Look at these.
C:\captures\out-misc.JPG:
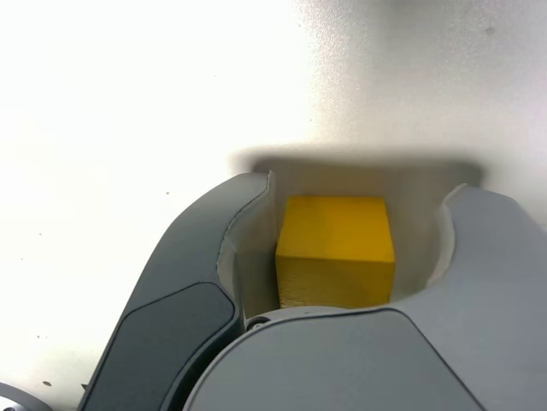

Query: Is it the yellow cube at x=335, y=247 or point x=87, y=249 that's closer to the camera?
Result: yellow cube at x=335, y=247
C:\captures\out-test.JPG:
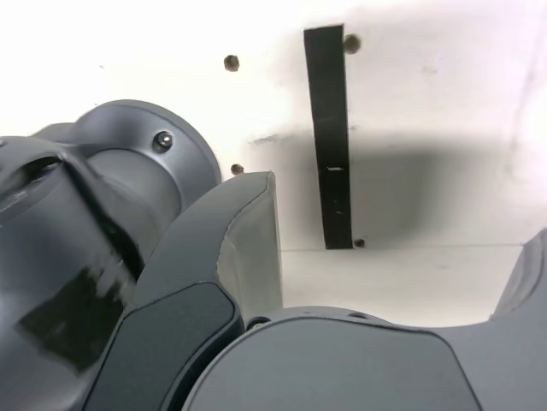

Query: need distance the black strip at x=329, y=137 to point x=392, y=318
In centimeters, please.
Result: 17.9
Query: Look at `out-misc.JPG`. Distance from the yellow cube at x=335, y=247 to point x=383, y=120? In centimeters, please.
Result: 5.0
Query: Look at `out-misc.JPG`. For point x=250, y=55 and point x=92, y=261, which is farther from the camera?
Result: point x=92, y=261
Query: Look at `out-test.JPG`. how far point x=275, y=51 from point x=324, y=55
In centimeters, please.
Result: 2.6
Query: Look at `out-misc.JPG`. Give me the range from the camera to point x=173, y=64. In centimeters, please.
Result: 12.3
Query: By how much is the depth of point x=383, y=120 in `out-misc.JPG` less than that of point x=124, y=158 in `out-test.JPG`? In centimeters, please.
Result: 6.6
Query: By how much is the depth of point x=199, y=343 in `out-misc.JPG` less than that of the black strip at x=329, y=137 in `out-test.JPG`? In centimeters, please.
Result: 13.6
